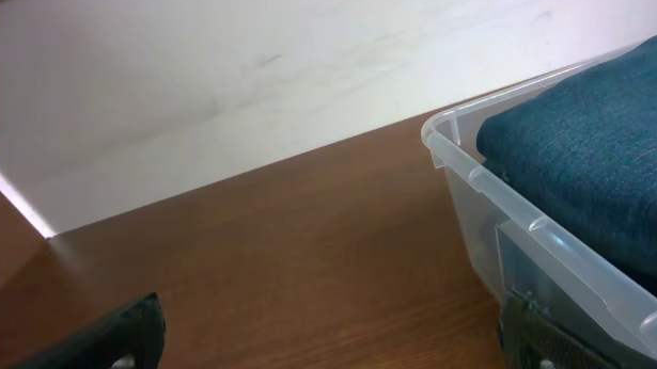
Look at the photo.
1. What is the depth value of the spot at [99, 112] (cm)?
58.6
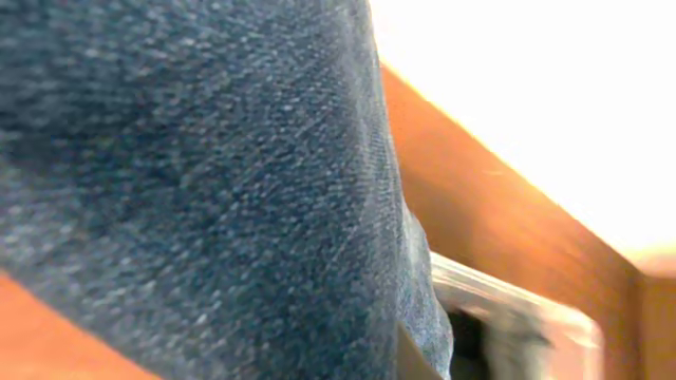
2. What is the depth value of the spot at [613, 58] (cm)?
41.7
